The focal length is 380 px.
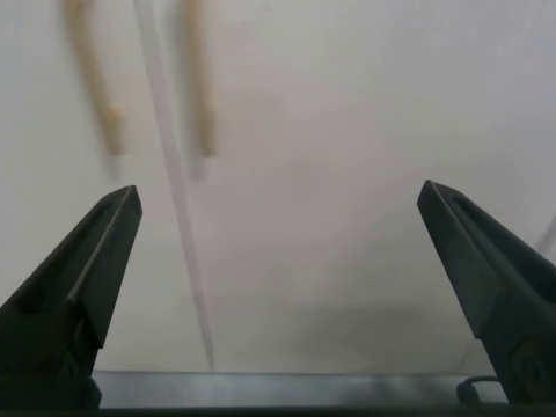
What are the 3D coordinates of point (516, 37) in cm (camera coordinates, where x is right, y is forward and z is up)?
(16.4, 26.7, 11.8)

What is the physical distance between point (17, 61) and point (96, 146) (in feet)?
0.264

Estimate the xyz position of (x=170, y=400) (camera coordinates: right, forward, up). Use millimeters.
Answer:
(-202, 681, -359)

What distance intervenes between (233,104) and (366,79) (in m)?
0.101

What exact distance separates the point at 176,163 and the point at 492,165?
27.7cm

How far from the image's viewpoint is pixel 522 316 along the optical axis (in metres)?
0.081

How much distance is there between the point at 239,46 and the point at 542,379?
0.247 metres

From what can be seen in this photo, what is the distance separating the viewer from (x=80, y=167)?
31.7 cm

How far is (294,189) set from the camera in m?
0.345

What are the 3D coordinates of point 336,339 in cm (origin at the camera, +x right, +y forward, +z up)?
(8.2, 53.4, -18.6)

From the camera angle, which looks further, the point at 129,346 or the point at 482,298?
the point at 129,346

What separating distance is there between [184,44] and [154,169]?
0.114 metres

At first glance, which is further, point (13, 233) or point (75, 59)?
point (13, 233)

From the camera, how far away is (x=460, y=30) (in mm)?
261

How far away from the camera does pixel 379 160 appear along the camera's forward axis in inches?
12.94

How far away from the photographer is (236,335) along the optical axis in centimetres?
51.8

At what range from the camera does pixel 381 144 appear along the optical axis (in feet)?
1.041

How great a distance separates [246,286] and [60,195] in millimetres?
222

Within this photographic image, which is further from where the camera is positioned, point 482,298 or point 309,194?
point 309,194

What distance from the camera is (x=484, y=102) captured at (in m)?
0.298

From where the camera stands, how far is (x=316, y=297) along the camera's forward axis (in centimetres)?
46.0

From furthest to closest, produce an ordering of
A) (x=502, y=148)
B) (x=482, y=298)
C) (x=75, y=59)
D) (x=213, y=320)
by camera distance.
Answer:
(x=213, y=320) > (x=502, y=148) > (x=75, y=59) > (x=482, y=298)

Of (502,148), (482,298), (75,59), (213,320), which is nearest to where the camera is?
(482,298)
